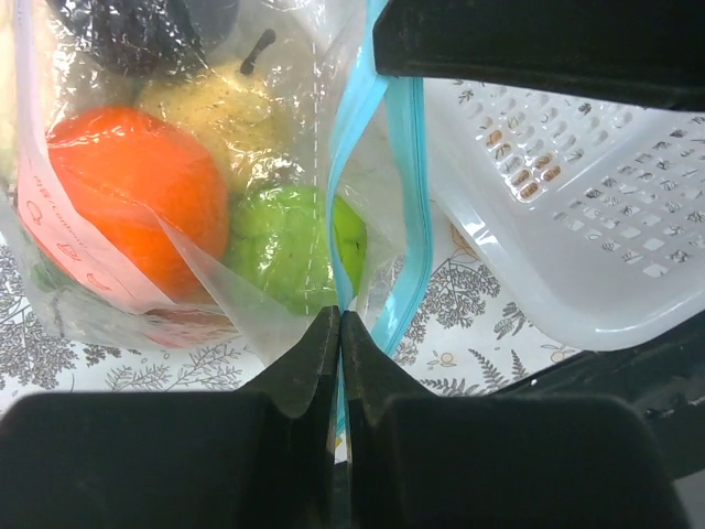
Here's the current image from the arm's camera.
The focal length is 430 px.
The spot at 595,300 sits 17.4 centimeters from the camera.
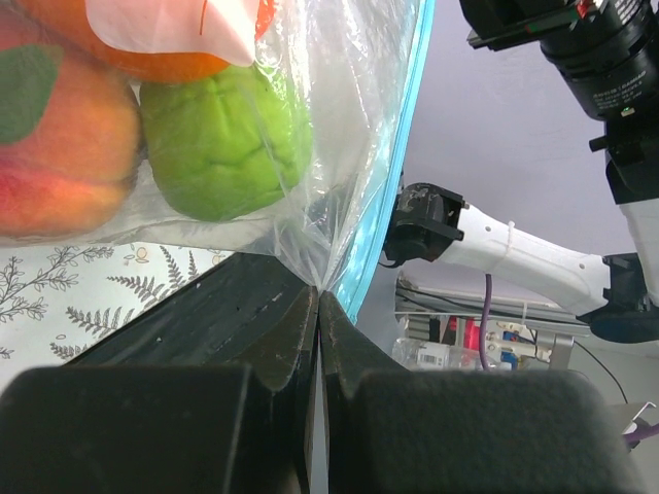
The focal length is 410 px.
The spot at 623,427 sits 61.8 centimeters from the camera.
